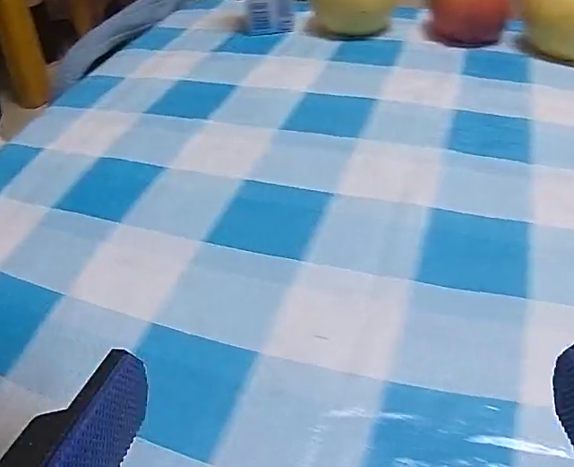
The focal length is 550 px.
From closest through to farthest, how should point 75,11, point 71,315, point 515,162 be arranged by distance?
point 71,315
point 515,162
point 75,11

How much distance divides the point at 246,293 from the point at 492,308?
0.380 ft

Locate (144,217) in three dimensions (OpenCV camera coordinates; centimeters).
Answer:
(-8.3, -0.9, 31.3)

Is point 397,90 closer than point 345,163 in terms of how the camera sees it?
No

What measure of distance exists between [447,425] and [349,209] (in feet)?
0.454

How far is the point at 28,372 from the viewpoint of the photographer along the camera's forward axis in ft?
0.775

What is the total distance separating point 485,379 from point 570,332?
49 mm

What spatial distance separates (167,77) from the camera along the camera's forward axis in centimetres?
45.1

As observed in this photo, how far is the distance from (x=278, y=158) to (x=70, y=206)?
136mm

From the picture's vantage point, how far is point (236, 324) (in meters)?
0.250

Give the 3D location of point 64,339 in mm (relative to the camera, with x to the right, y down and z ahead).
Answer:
(-109, 52, 250)

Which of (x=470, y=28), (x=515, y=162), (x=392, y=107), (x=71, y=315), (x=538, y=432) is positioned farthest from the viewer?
(x=470, y=28)

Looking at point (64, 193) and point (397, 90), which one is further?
point (397, 90)

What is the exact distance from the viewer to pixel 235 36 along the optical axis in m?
0.509

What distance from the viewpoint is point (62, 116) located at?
0.421 m

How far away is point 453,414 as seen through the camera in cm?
20.3

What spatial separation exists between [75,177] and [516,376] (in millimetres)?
291

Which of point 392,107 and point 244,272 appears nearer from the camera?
point 244,272

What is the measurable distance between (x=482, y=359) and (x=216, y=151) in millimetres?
217

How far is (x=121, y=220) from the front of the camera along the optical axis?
12.29 inches

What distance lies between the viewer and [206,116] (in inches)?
15.55

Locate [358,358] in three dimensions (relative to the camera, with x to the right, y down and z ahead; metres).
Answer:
(0.030, 0.053, 0.229)

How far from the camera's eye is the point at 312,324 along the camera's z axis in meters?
0.246
